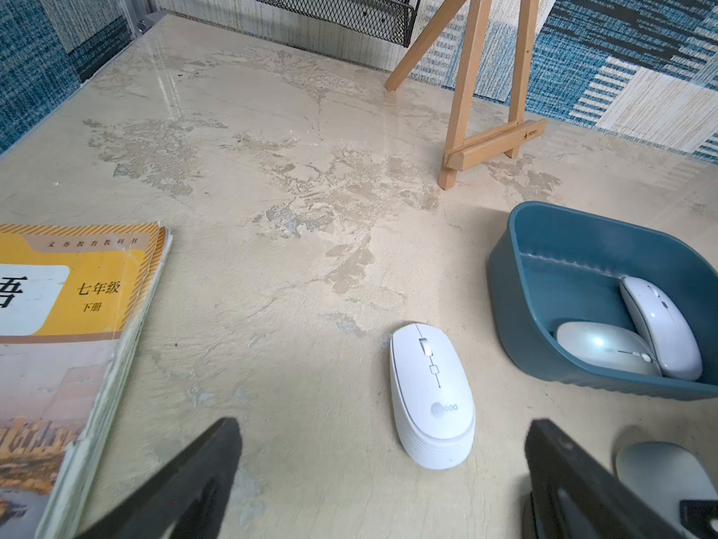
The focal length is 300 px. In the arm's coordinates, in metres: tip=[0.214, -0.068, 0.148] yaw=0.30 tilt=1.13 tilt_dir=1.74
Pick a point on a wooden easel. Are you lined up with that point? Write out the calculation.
Wooden easel: at (468, 152)
Where the gripper would land if lowered vertically: (336, 469)
Offset right in the image ≈ 0.112 m
Offset up in the image ≈ 0.273 m
Image right, in the arm's axes = (cos(yaw), sin(yaw)) = (cos(0.30), sin(0.30)) = (0.955, 0.296)
Image up, in the arm's axes = (-sin(yaw), cos(yaw)) = (-0.296, 0.955)
Move = offset right · image right + offset up · image up = 0.112 · (0.955, 0.296) + 0.273 · (-0.296, 0.955) = (0.026, 0.294) m
New position = tip + move = (0.214, -0.068) + (0.026, 0.294) = (0.240, 0.226) m
Length of the move = √(0.026² + 0.294²) = 0.295 m
Lined up (within 0.02 m)? 0.295 ≥ 0.02, so no
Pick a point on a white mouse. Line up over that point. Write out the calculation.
White mouse: at (432, 397)
Where the gripper would land if lowered vertically: (336, 469)
Offset right in the image ≈ 0.059 m
Offset up in the image ≈ 0.038 m
Image right, in the arm's axes = (cos(yaw), sin(yaw)) = (cos(0.30), sin(0.30)) = (0.955, 0.296)
Image up, in the arm's axes = (-sin(yaw), cos(yaw)) = (-0.296, 0.955)
Move = offset right · image right + offset up · image up = 0.059 · (0.955, 0.296) + 0.038 · (-0.296, 0.955) = (0.045, 0.054) m
New position = tip + move = (0.214, -0.068) + (0.045, 0.054) = (0.259, -0.014) m
Length of the move = √(0.045² + 0.054²) = 0.070 m
Lined up before moving (within 0.02 m)? 0.070 ≥ 0.02, so no
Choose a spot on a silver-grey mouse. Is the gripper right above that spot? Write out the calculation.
Silver-grey mouse: at (603, 345)
Where the gripper would land if lowered vertically: (336, 469)
Offset right in the image ≈ 0.230 m
Offset up in the image ≈ 0.090 m
Image right, in the arm's axes = (cos(yaw), sin(yaw)) = (cos(0.30), sin(0.30)) = (0.955, 0.296)
Image up, in the arm's axes = (-sin(yaw), cos(yaw)) = (-0.296, 0.955)
Move = offset right · image right + offset up · image up = 0.230 · (0.955, 0.296) + 0.090 · (-0.296, 0.955) = (0.193, 0.154) m
New position = tip + move = (0.214, -0.068) + (0.193, 0.154) = (0.407, 0.086) m
Length of the move = √(0.193² + 0.154²) = 0.247 m
Lined up (within 0.02 m)? 0.247 ≥ 0.02, so no
